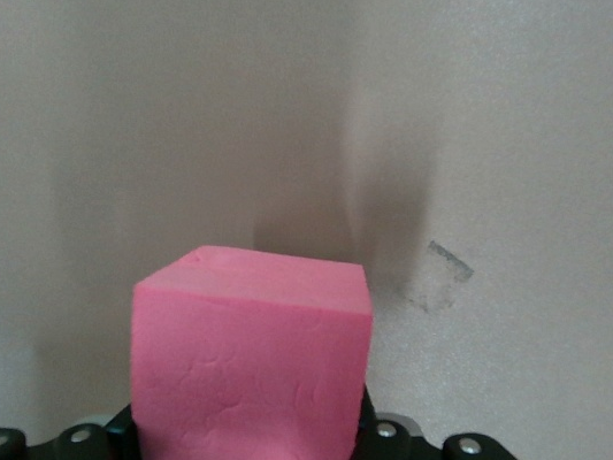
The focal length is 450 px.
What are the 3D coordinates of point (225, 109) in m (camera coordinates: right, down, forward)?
(-0.031, -0.045, 0.168)

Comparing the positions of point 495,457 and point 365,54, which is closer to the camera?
point 495,457

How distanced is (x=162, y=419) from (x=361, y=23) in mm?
142

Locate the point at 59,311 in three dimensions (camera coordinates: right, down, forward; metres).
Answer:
(-0.110, 0.036, 0.192)

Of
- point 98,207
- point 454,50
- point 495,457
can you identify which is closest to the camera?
point 495,457

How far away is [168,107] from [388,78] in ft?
0.272

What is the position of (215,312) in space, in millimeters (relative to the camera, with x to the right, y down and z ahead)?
(-23, 21, 112)

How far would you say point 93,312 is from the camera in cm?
19.0

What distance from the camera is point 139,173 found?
0.176 m

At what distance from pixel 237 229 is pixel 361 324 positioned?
0.270ft

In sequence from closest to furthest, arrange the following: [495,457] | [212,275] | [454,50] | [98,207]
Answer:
[495,457] < [212,275] < [454,50] < [98,207]

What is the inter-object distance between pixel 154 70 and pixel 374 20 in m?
0.083

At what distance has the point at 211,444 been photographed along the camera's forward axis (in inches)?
4.61

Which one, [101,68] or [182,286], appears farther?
[101,68]

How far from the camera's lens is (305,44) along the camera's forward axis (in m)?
0.160

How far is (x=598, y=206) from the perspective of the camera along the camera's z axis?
159 mm

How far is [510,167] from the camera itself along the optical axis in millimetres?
160

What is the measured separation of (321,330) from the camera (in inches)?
4.30

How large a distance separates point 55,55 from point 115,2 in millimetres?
32

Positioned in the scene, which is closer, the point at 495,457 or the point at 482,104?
the point at 495,457

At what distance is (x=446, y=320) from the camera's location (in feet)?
0.568

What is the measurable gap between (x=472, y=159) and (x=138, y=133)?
0.414ft

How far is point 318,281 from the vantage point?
13.4cm
